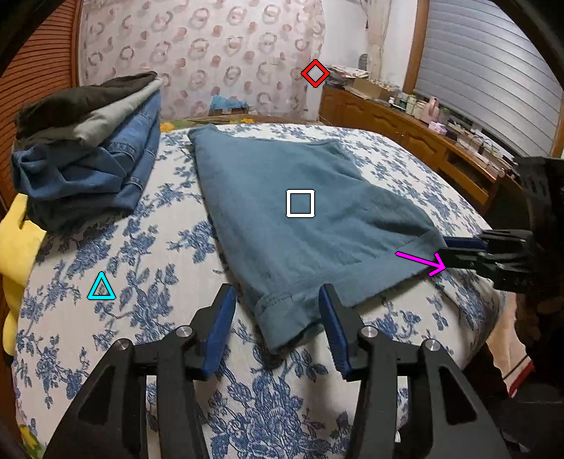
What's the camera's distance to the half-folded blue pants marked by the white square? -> roughly 8.0 inches
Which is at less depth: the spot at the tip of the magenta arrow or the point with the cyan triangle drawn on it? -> the point with the cyan triangle drawn on it
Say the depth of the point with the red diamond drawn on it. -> roughly 71.9 inches
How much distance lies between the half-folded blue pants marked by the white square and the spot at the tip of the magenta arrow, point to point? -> roughly 6.1 inches
